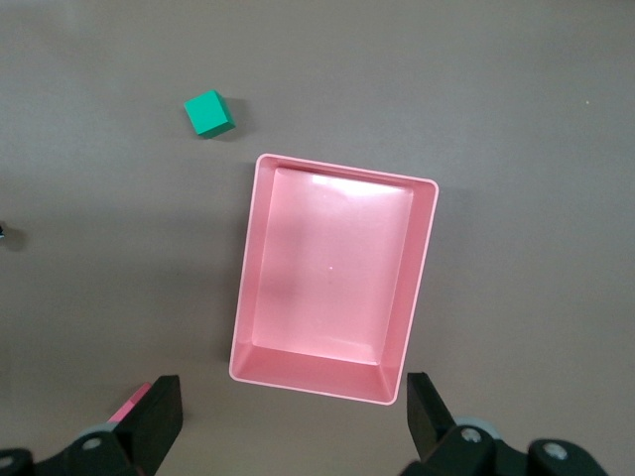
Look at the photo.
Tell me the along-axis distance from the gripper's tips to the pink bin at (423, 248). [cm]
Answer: Approximately 35.6 centimeters
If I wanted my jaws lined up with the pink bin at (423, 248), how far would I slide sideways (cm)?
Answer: 15.3 centimeters to the right
